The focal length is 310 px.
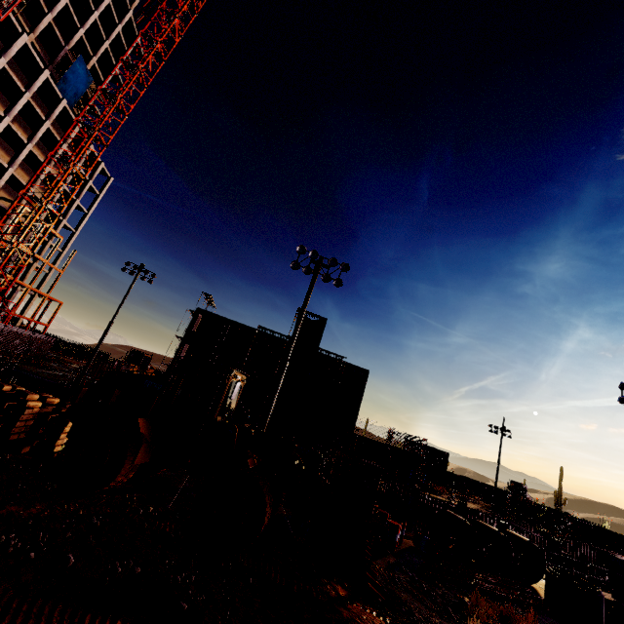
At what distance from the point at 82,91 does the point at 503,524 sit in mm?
73536

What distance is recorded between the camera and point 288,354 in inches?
582

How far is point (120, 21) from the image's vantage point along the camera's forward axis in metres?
50.9

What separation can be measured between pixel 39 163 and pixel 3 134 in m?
4.51

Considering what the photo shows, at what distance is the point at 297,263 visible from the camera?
15.7 metres

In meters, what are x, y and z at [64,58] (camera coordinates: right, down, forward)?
(-35.80, -36.79, 45.19)

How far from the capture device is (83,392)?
32.6ft

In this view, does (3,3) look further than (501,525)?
Yes

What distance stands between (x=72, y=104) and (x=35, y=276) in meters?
25.8

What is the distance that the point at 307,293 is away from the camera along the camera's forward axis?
1574cm

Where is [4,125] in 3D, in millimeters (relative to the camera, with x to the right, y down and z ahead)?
(-34908, -21188, 35406)

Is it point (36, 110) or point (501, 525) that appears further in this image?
point (36, 110)

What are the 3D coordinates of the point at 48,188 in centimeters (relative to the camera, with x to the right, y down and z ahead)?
(-2663, -1245, 3150)

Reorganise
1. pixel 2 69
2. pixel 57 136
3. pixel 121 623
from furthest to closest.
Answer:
pixel 57 136
pixel 2 69
pixel 121 623

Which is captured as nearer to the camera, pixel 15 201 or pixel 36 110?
pixel 15 201

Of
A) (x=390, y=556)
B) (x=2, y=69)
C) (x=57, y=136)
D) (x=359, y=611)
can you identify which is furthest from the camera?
(x=57, y=136)

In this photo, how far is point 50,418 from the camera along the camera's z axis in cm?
1023

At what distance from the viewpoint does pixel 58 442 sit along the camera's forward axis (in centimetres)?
1012

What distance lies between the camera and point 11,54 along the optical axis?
3341 centimetres

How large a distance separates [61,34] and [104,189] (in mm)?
21557

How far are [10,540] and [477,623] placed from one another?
11570mm

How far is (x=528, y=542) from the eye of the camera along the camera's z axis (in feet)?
46.7

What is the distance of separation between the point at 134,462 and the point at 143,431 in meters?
0.81
